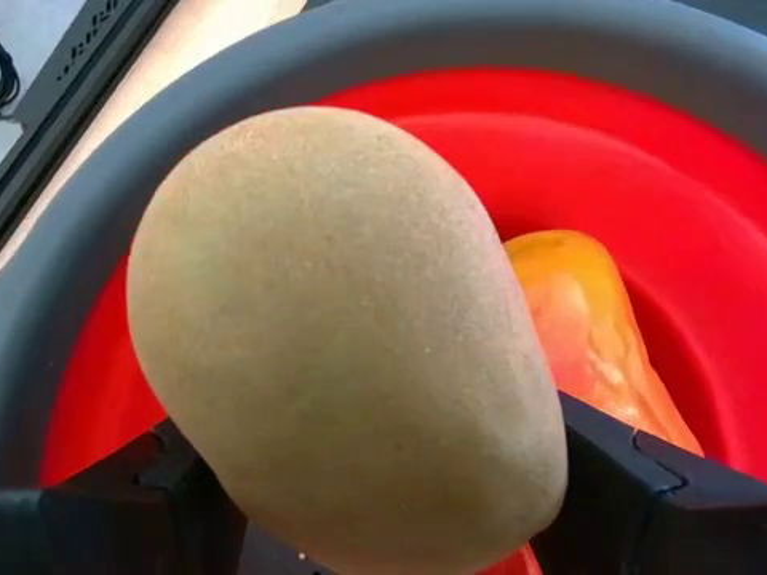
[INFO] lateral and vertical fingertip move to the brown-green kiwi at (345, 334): left by 1 cm, then up by 3 cm
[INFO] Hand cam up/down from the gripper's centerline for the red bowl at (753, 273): up
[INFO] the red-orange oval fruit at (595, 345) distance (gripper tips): 5 cm
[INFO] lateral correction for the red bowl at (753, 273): right by 9 cm
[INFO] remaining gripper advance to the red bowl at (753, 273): 2 cm
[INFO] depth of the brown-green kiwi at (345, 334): 6 cm
